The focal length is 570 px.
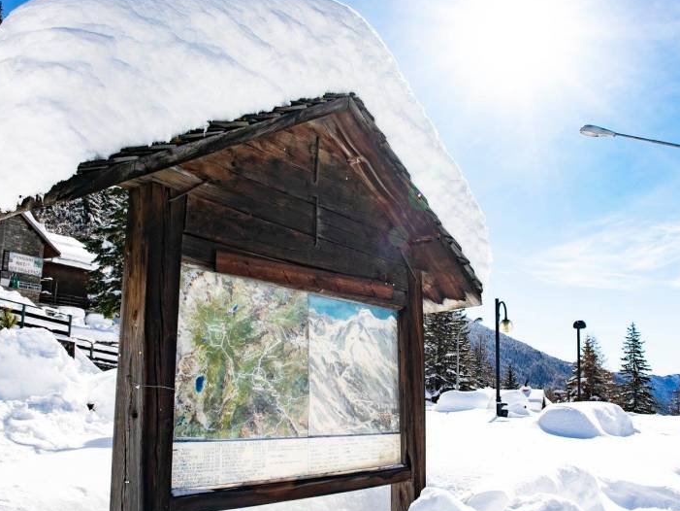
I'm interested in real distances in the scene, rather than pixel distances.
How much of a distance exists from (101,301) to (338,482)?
1124 inches

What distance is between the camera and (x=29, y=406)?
42.2ft

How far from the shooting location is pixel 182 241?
13.3 ft

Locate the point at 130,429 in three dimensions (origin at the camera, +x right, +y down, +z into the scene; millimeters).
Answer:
(-1285, 1076, 3594)

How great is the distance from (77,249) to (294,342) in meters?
51.5

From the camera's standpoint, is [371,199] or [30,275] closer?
[371,199]

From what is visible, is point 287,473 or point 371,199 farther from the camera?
point 371,199

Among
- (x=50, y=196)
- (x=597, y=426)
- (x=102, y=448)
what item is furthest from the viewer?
(x=597, y=426)

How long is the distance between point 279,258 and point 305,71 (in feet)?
5.35

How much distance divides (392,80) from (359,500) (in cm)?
526

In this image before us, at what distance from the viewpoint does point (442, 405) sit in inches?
901

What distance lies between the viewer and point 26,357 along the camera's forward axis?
14.7 meters

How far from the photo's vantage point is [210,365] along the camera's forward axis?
407cm

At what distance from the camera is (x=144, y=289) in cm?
379

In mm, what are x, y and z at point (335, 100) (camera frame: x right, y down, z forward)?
(-33, -1325, 5010)

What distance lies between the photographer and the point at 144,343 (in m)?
3.70

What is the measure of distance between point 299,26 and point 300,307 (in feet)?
8.73

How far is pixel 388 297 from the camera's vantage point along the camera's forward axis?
18.4 ft

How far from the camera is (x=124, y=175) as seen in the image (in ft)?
11.5

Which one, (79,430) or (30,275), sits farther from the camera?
(30,275)

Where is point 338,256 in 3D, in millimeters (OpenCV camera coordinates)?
(-11, 16, 5215)

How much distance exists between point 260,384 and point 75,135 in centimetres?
210

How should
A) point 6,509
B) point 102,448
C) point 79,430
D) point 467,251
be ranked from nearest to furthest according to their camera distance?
point 6,509
point 467,251
point 102,448
point 79,430
